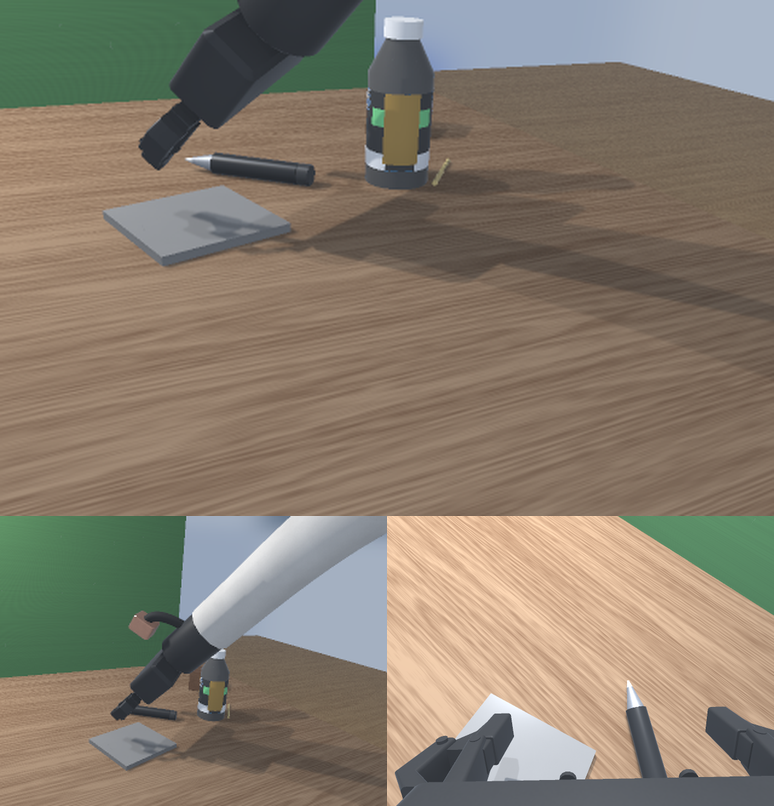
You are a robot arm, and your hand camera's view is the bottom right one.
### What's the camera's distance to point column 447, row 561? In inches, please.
About 9.0 in.

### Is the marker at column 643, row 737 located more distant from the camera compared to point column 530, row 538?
No.

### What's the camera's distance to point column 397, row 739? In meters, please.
About 0.139 m.

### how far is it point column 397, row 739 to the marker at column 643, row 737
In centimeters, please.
About 17.5 cm.

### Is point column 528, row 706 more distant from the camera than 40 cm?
No.

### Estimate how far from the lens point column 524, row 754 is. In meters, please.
About 0.144 m.

